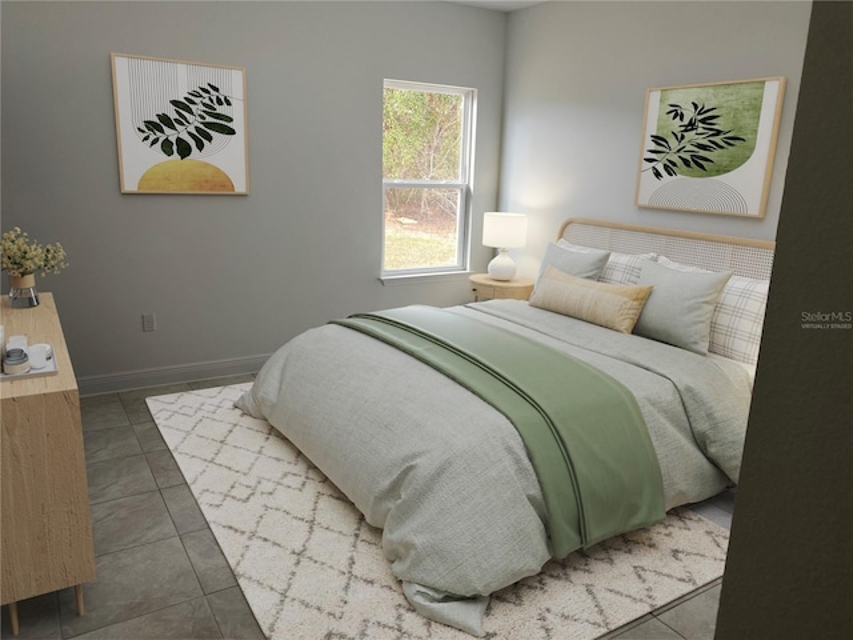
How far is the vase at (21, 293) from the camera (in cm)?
292.4
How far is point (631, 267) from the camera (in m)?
3.869
